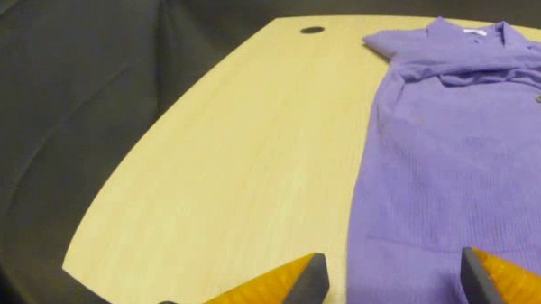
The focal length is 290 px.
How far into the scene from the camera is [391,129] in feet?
0.92

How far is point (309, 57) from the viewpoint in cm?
50.1

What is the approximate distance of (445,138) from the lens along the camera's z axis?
254mm

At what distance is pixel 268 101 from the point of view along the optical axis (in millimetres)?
400

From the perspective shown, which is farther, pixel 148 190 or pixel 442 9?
pixel 442 9

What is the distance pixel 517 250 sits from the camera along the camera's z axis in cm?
14.3

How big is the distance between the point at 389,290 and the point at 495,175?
0.15 m

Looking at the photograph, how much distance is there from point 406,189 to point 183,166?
24.2 centimetres

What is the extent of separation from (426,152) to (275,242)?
0.550 ft

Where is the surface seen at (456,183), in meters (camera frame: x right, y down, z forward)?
(0.157, 0.035, 0.209)

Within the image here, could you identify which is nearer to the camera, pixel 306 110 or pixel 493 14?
pixel 306 110

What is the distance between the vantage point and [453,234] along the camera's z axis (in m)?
0.18

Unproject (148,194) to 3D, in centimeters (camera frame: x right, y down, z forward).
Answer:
(-14.5, 5.4, 30.7)

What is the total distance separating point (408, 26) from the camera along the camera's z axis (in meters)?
0.58

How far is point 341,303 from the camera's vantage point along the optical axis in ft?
0.56

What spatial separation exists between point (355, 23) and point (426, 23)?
186mm

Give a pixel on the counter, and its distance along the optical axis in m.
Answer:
[240,158], 0.318 m

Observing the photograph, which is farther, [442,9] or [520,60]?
[442,9]
